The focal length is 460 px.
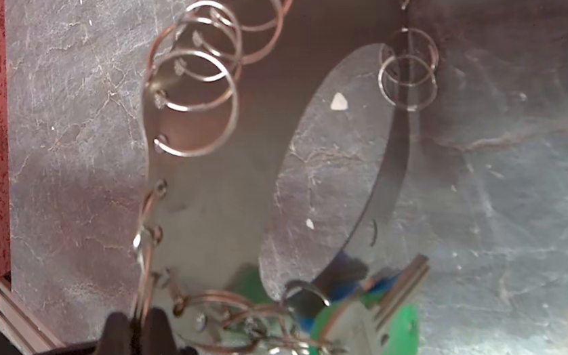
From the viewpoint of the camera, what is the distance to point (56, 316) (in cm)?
49.7

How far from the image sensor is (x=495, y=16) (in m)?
0.20

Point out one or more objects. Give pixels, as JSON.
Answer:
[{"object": "keyring", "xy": [213, 186]}, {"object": "green key", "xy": [360, 348]}]

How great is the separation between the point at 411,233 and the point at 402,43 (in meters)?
0.08

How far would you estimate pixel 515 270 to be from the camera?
0.714ft

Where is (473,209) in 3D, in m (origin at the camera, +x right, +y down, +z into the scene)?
(0.069, 0.009, 0.222)

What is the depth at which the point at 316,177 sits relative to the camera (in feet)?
0.87

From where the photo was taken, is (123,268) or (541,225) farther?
(123,268)

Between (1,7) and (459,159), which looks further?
(1,7)

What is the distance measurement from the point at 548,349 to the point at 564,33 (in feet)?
0.35

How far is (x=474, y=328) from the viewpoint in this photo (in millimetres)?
230

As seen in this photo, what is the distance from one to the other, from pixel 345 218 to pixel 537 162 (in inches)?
3.27

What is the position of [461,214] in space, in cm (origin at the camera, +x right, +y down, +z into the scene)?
(6.6, 1.1, 22.5)

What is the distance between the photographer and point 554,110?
0.655ft

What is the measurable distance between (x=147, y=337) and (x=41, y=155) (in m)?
0.48

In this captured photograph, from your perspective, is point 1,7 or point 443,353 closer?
point 443,353

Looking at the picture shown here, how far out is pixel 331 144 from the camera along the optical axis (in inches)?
10.04

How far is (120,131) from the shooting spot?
377mm
